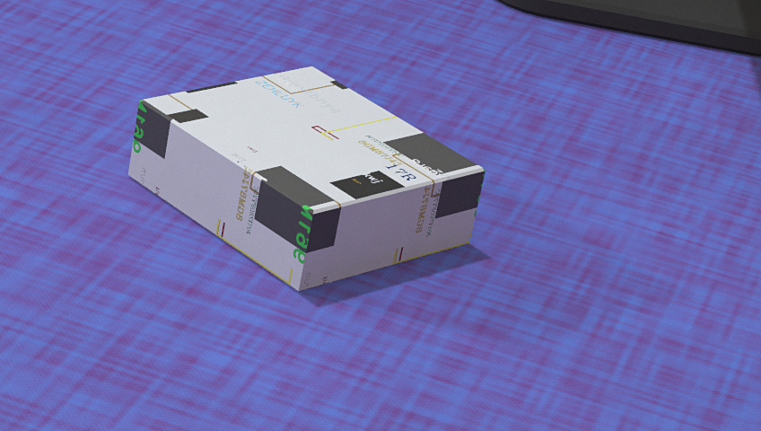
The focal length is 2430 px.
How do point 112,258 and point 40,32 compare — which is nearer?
point 112,258

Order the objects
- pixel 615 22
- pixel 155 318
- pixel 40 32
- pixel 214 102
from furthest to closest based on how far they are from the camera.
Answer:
pixel 615 22, pixel 40 32, pixel 214 102, pixel 155 318

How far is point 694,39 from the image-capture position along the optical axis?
3.162 feet

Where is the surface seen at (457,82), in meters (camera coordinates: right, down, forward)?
(0.028, -0.049, 0.888)

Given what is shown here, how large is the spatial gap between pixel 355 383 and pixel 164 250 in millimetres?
85

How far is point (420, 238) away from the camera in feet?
2.458

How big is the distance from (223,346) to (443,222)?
10.1cm

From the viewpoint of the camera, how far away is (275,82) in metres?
0.787

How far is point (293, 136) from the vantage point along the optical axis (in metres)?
0.752

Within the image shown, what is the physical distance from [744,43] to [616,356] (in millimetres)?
278

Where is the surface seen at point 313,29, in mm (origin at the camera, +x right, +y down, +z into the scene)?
(-25, -70, 908)

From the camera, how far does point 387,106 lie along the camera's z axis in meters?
0.856

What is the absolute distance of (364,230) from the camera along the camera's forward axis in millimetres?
728

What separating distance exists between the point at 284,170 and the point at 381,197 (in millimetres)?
30

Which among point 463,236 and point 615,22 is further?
point 615,22

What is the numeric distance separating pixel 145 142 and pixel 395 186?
83mm

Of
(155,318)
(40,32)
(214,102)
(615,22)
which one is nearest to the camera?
(155,318)

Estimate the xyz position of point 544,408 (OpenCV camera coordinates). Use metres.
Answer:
(0.046, 0.054, 0.685)

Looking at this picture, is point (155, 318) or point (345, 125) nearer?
point (155, 318)

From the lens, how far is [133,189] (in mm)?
761

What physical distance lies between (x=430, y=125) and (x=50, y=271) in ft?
0.621

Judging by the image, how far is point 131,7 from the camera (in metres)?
0.895

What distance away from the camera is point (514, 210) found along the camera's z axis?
798 mm
